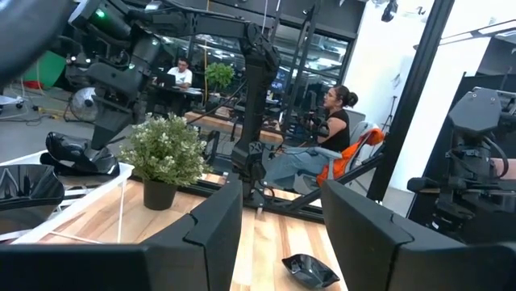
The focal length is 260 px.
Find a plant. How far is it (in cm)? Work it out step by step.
Location: (164, 152)
Opposite edges: (129, 140), (200, 156)
Span in the image = sqrt((200 - 129)^2 + (156 - 140)^2) = 73 px
Physical span: about 15.1 cm
Depth = focal length * physical span / span in the image = 260 * 15.1 / 73 = 53.8 cm
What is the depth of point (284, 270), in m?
0.516
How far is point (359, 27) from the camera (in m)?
3.449
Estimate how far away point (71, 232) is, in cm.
47.8
